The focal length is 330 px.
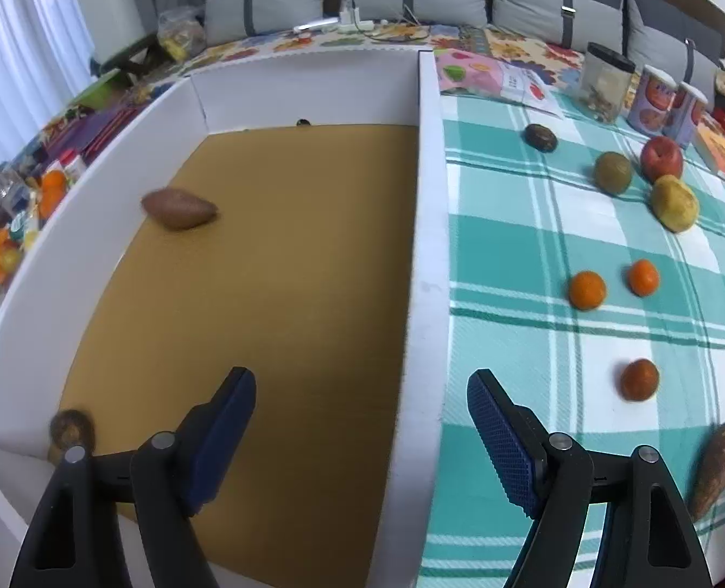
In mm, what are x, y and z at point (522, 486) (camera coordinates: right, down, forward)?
(39, 48, 65)

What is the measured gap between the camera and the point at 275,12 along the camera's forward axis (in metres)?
0.90

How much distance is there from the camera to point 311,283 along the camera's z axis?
0.25 metres

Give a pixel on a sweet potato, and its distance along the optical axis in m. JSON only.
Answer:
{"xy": [179, 208], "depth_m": 0.272}

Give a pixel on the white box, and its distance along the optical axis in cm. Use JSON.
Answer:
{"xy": [426, 229], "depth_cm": 14.4}

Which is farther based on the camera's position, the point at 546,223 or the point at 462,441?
the point at 546,223

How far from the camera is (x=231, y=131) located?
15.06 inches

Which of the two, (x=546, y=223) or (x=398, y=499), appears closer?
(x=398, y=499)

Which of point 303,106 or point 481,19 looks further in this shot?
point 481,19

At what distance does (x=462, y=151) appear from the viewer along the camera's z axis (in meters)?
0.33

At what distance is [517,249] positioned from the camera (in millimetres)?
256

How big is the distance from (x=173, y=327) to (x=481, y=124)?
40.3cm

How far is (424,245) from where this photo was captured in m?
0.14

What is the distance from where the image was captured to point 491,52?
710 millimetres

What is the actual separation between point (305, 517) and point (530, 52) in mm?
1180

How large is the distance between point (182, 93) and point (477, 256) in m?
0.38

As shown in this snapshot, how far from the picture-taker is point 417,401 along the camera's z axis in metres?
0.11

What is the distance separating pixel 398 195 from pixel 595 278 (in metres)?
0.18

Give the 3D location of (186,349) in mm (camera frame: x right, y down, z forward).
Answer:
(-132, 43, 226)
